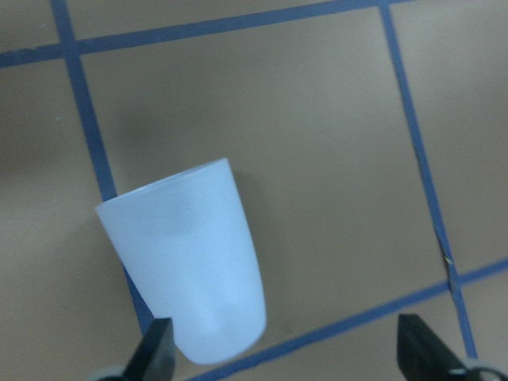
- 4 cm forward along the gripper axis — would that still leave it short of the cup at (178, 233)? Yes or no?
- No
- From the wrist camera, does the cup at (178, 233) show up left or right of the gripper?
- Left!
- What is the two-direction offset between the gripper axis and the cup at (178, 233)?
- 5.1 cm to the left and 3.4 cm up
